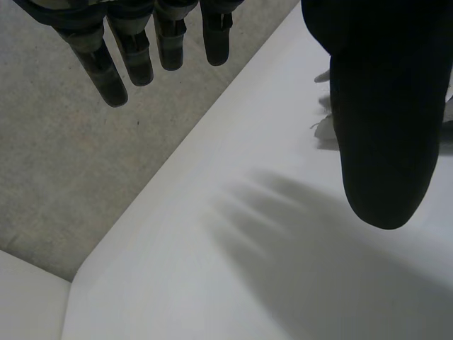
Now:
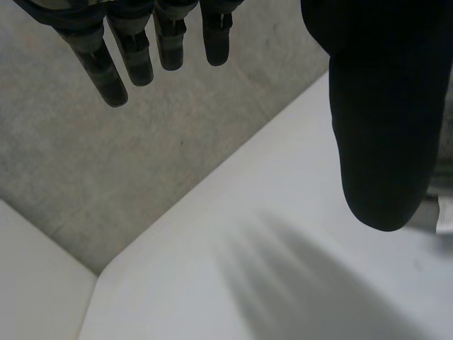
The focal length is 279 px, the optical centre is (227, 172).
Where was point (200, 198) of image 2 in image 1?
[168, 177]
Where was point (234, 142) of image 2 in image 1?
[194, 114]
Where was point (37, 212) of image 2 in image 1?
out of view
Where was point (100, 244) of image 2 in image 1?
[67, 246]
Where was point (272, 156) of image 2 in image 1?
[236, 117]
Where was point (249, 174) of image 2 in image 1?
[215, 140]
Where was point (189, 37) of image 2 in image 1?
hidden
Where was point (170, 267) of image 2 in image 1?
[148, 251]
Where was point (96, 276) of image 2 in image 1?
[69, 282]
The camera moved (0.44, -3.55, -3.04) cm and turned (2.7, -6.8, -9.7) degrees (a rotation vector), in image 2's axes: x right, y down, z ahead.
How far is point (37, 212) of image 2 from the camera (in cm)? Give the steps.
In image 1: out of view, so can't triangulate
Depth by eye ~ 60.3 cm
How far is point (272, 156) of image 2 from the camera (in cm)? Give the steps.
In image 1: (236, 117)
Lens distortion: small
Without the rotation = (236, 117) rotated by (-2.7, 6.8, 9.7) degrees = (277, 135)
Parallax in y = 135 - 156 = -21 px
Pixels from centre = 135 - 172 = -37 px
Depth = (focal length * move down - pixels from centre * move ahead) / parallax = (279 * (-3.55) - (-37) * (-3.04)) / (-21) = (-990.45 - 112.48) / (-21) = -1102.93 / (-21) = 52.5 cm
